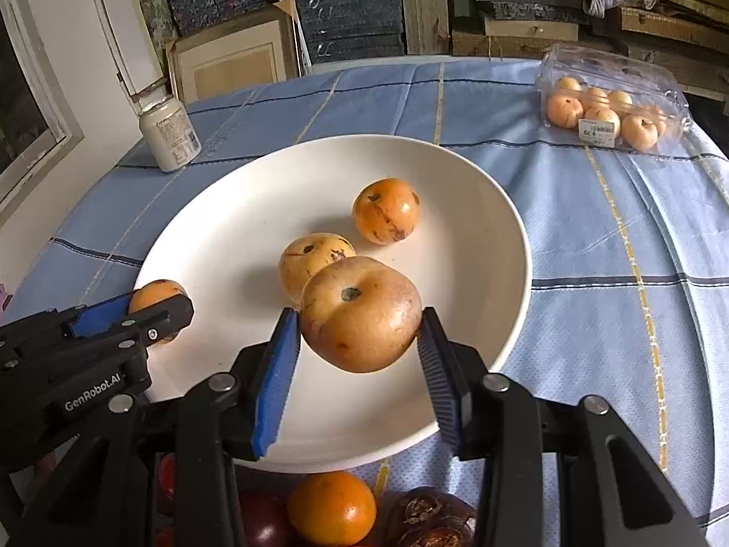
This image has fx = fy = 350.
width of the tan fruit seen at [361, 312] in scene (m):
0.040
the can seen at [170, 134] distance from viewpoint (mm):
368
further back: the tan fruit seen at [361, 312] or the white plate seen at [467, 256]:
white plate
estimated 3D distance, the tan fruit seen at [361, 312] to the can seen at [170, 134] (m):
0.378
